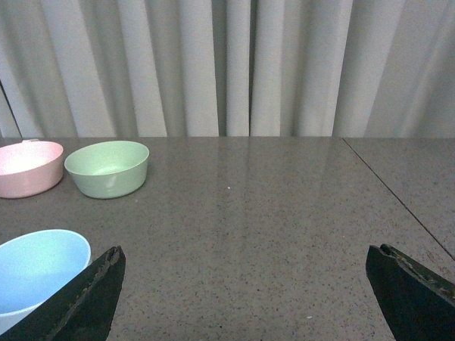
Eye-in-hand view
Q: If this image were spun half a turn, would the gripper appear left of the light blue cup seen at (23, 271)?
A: Yes.
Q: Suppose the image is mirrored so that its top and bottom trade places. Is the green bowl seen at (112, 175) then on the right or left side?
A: Left.
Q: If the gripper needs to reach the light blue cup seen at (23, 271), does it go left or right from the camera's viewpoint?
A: Left.
